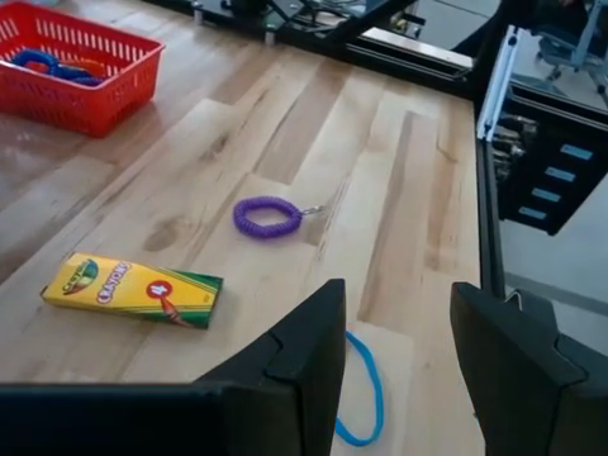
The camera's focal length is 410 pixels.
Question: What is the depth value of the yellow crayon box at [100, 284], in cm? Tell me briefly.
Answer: The range from the camera to the yellow crayon box at [100, 284] is 25.4 cm.

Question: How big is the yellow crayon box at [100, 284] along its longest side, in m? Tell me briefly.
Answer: The estimated length of the yellow crayon box at [100, 284] is 0.097 m.

